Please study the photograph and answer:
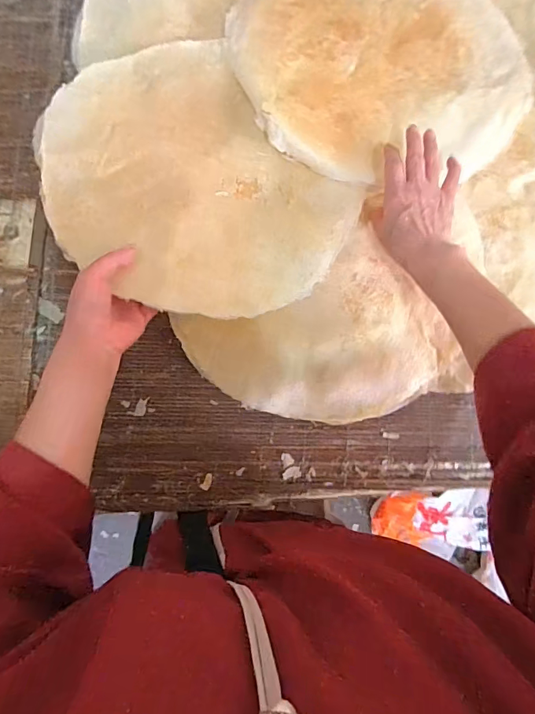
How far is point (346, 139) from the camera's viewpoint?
0.471m

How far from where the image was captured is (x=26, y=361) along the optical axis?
18.88 inches

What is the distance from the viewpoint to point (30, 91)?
520 millimetres

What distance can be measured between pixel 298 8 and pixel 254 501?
594mm

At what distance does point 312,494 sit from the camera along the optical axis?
0.484m

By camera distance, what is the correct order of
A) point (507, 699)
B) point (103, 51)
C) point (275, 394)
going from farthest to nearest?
point (103, 51), point (275, 394), point (507, 699)

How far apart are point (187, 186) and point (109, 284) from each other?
0.487 feet

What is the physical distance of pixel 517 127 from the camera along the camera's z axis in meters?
0.483

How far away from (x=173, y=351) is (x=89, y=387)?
0.437 feet

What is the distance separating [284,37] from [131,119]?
0.213m

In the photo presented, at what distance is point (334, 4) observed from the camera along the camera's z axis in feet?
1.650

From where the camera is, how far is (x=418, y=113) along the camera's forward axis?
488 mm

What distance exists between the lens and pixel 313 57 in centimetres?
49.2

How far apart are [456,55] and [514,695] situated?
615 millimetres

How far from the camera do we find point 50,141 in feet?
1.463

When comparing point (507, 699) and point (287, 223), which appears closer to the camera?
point (507, 699)

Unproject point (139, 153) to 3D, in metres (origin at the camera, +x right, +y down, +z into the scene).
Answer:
(-0.143, -0.227, 0.463)

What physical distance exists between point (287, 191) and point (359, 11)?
0.249 meters

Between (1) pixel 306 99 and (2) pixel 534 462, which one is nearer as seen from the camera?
(2) pixel 534 462

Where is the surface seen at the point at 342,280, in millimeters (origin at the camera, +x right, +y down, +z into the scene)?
(89, -90, 488)

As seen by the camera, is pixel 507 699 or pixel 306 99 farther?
pixel 306 99

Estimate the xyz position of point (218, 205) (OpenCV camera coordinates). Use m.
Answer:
(-0.055, -0.171, 0.468)

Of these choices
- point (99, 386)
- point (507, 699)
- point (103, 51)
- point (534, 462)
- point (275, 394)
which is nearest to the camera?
point (507, 699)
